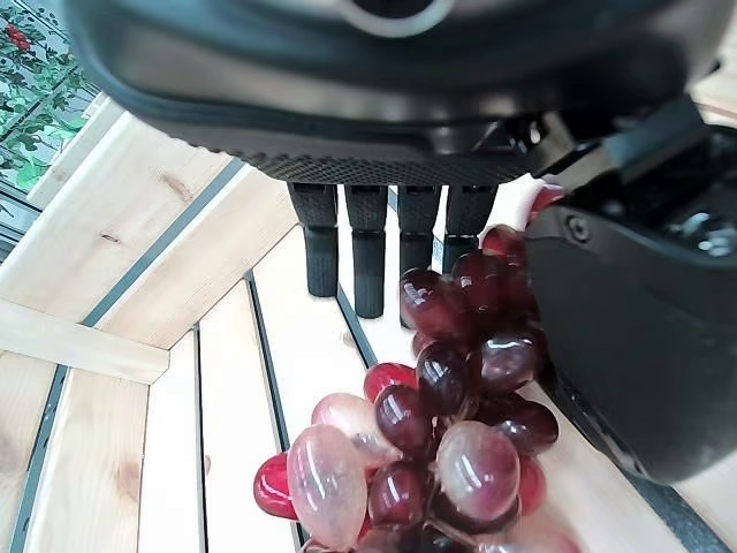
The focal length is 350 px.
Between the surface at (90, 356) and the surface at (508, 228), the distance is 33 cm.
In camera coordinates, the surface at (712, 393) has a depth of 6 cm.
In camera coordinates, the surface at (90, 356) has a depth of 28 cm.
